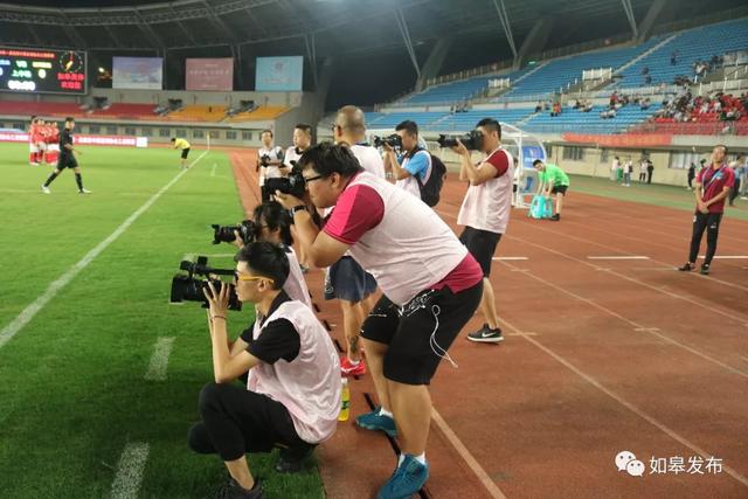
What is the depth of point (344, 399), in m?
4.188
